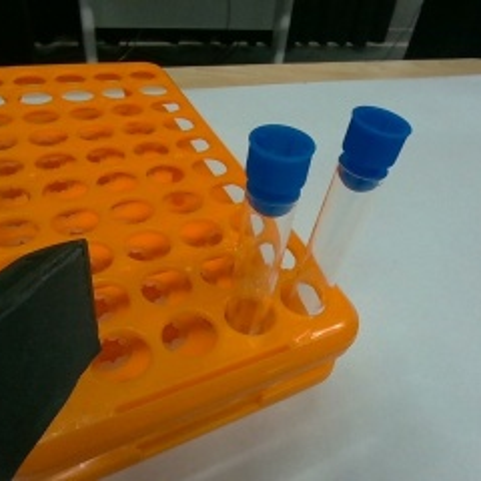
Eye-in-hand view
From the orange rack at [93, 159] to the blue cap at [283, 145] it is 14.1 centimeters.
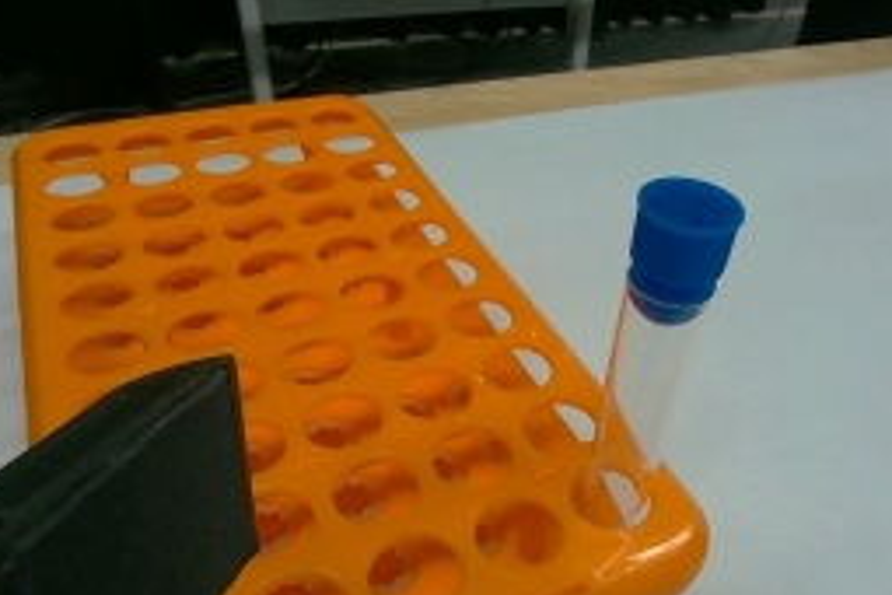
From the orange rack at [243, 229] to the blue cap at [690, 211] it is 17.1 centimeters.
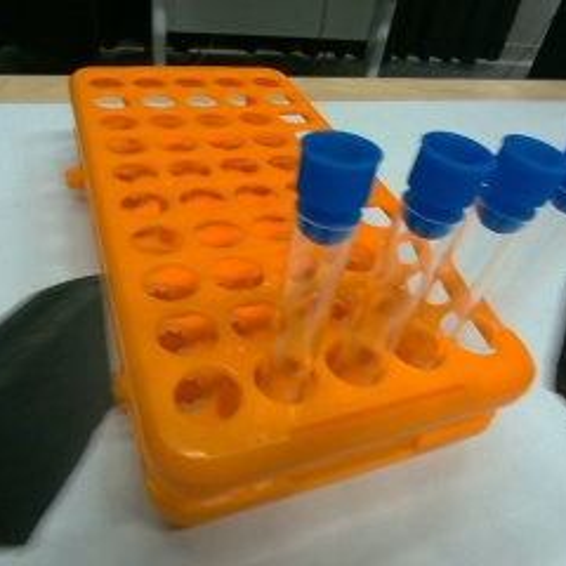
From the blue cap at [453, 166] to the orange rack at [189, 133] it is 17.0 centimeters.
